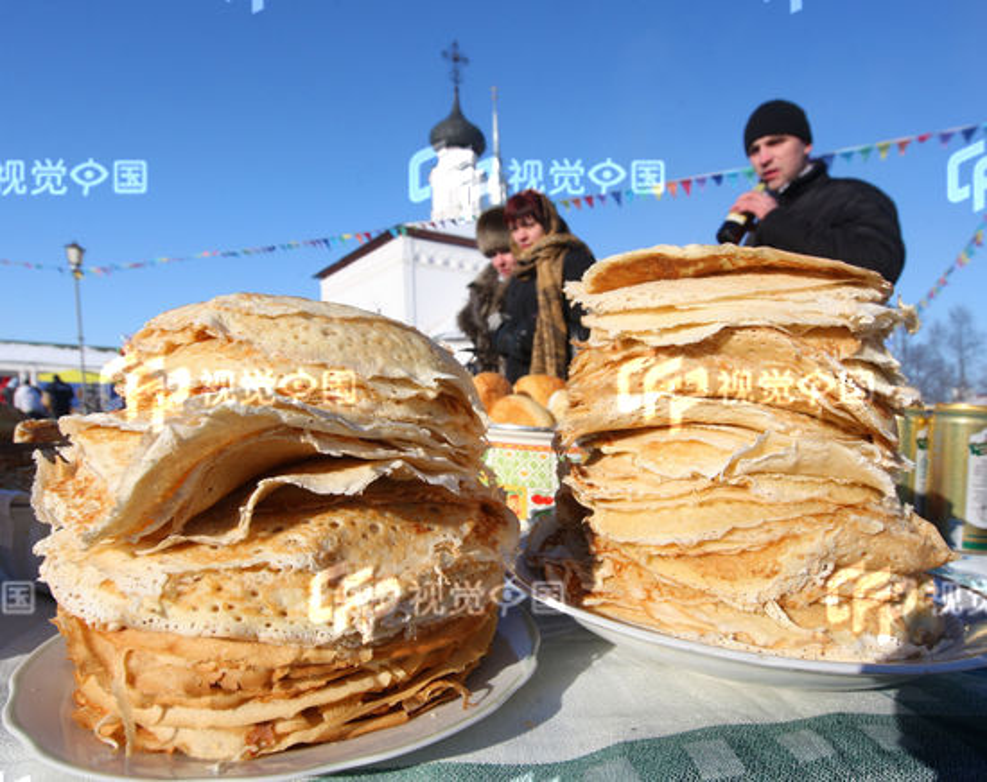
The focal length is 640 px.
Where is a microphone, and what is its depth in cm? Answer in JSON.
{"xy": [736, 223], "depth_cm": 181.6}
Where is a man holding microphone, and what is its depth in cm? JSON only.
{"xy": [810, 199], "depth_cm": 210.2}
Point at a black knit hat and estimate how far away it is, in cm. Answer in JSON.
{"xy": [776, 122], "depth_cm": 220.5}
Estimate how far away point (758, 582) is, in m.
1.033
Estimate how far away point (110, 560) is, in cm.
84.8
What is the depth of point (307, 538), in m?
0.857
